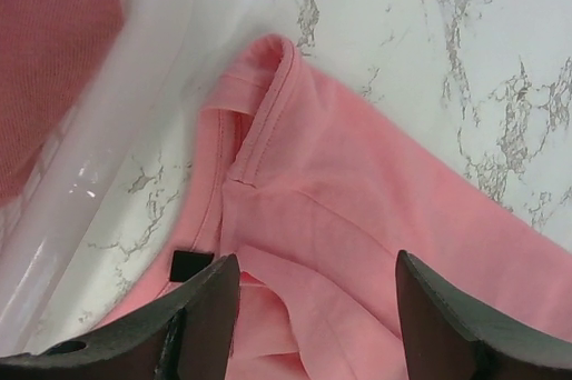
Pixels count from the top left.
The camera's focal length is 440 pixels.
1. Would you say the collar @ 275,67 is less than 26 cm from the gripper's fingertips? (yes/no)
Yes.
